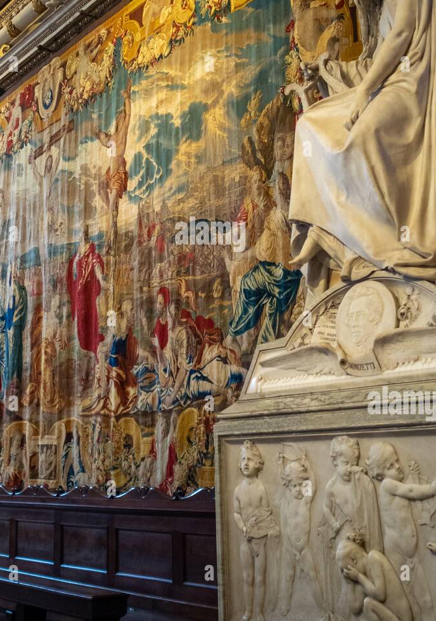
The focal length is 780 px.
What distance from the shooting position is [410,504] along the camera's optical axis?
3.18 metres

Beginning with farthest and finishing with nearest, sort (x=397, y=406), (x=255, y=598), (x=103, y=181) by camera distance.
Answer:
(x=103, y=181), (x=255, y=598), (x=397, y=406)

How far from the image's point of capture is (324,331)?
392 cm

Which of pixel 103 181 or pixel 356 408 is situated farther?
pixel 103 181

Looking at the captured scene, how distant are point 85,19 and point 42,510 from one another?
5.34m

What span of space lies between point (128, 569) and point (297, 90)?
4.23 m

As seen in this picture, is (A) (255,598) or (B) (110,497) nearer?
(A) (255,598)

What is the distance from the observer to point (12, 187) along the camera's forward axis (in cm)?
954

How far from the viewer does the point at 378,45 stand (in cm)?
415

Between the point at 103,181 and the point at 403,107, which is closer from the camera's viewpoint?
the point at 403,107

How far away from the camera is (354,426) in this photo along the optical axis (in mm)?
3422

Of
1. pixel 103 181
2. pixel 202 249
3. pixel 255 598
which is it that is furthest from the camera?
pixel 103 181

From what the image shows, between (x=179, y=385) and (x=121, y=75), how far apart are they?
11.2 ft

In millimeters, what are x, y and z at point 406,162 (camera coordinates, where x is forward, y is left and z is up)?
(3712, -909, 712)

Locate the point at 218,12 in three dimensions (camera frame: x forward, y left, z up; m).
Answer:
(6.78, 0.00, 2.66)

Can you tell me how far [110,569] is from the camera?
272 inches

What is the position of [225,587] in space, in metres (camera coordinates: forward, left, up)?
(4.01, -0.04, -1.40)

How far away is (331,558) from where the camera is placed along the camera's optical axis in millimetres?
3499

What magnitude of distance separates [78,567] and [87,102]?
476 cm

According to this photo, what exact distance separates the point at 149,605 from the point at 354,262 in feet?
12.3

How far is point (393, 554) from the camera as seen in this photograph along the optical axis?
10.6ft

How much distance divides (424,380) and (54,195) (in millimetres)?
6231

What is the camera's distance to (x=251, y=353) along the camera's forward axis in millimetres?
5938
